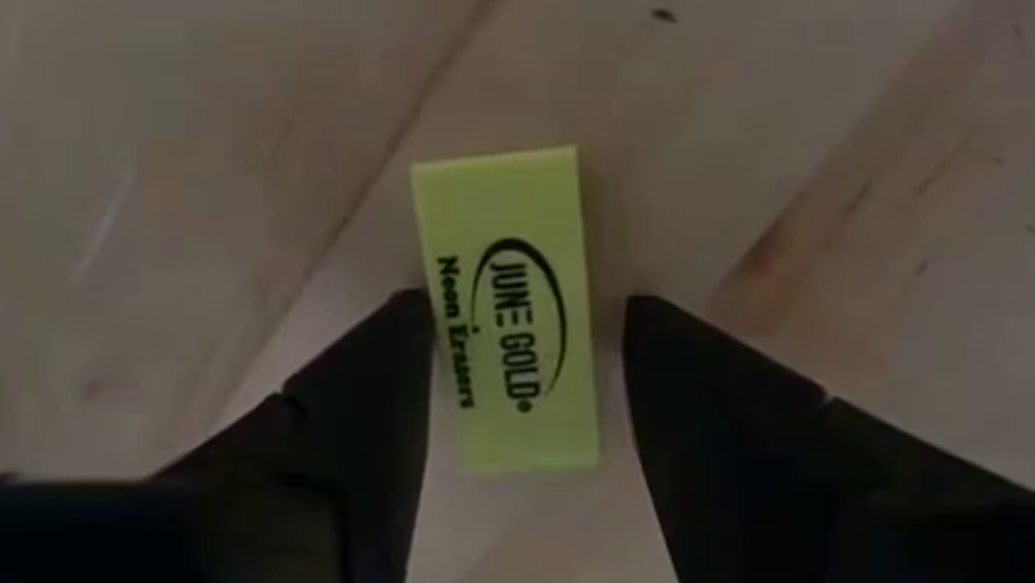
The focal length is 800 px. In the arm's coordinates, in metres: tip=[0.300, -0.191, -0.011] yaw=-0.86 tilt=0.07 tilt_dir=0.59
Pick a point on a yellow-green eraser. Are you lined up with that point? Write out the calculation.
Yellow-green eraser: at (507, 316)
Spot straight below the gripper: (538, 332)
Offset right in the image ≈ -0.005 m
Offset up in the image ≈ 0.004 m
Image right, in the arm's axes = (cos(yaw), sin(yaw)) = (cos(-0.86), sin(-0.86)) = (0.652, -0.758)
Image up, in the arm's axes = (-sin(yaw), cos(yaw)) = (0.758, 0.652)
Move = offset right × image right + offset up × image up = -0.005 × (0.652, -0.758) + 0.004 × (0.758, 0.652) = (0.000, 0.006) m
New position = tip + move = (0.300, -0.191) + (0.000, 0.006) = (0.300, -0.185) m
Distance to move = √(0.000² + 0.006²) = 0.006 m
Lined up (within 0.02 m)? 0.006 < 0.02, so yes
